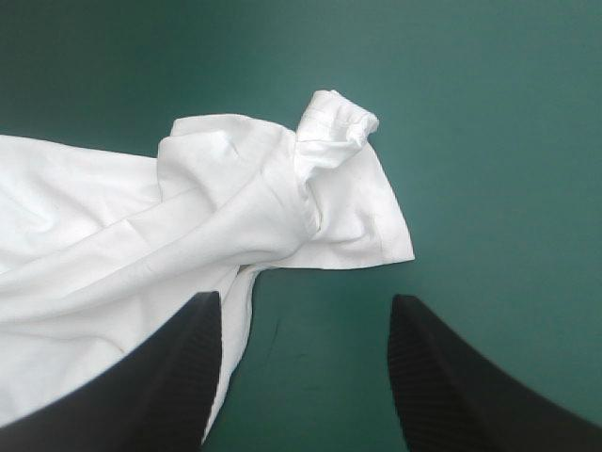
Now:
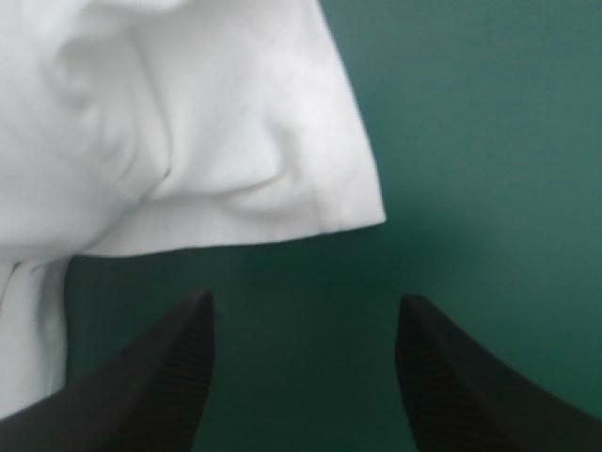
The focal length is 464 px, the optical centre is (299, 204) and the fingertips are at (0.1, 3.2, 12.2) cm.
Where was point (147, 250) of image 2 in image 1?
[302, 266]
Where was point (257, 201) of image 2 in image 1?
[353, 246]
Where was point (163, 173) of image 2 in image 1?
[317, 229]
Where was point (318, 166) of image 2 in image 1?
[382, 231]
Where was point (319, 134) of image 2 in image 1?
[382, 217]
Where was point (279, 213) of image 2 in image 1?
[363, 252]
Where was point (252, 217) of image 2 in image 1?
[349, 255]
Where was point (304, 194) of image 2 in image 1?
[376, 243]
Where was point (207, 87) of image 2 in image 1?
[332, 193]
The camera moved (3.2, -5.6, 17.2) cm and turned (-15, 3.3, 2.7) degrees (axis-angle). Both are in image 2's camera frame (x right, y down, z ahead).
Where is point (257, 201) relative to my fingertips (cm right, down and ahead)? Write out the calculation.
Same point in image 1: (353, 246)
Lens distortion: small
With the camera's turn undone = (353, 246) rotated by (15, -3.3, -2.7) degrees = (325, 122)
Disparity in y = 122 - 201 = -79 px
Pixels from centre = 122 - 204 = -82 px
Depth = (focal length * move down - pixels from centre * move ahead) / disparity = (464 * (-5.6) - (-82) * 17.2) / (-79) = (-2598.4 - (-1410.4)) / (-79) = -1188 / (-79) = 15.0 cm
Right of the camera = (x - centre x) * depth / focal length = (257 - 299) * 15.0 / 464 = -1.4 cm
Down from the camera = (y - centre y) * depth / focal length = (201 - 204) * 15.0 / 464 = -0.1 cm
From the fingertips = (right, down, depth) - fingertips = (-1.4, -0.1, 15.0) - (0.1, 3.2, 12.2) = (-1.5, -3.3, 2.8) cm
Would the fingertips close on that exact spot? no
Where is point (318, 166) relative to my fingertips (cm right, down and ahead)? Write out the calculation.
Same point in image 1: (382, 231)
Lens distortion: small
With the camera's turn undone = (382, 231) rotated by (15, -3.3, -2.7) degrees = (354, 105)
Disparity in y = 105 - 166 = -61 px
Pixels from centre = 105 - 204 = -99 px
Depth = (focal length * move down - pixels from centre * move ahead) / disparity = (464 * (-5.6) - (-99) * 17.2) / (-61) = (-2598.4 - (-1702.8)) / (-61) = -895.6 / (-61) = 14.7 cm
Right of the camera = (x - centre x) * depth / focal length = (318 - 299) * 14.7 / 464 = 0.6 cm
Down from the camera = (y - centre y) * depth / focal length = (166 - 204) * 14.7 / 464 = -1.2 cm
From the fingertips = (right, down, depth) - fingertips = (0.6, -1.2, 14.7) - (0.1, 3.2, 12.2) = (0.5, -4.4, 2.5) cm
Would the fingertips close on that exact spot? no
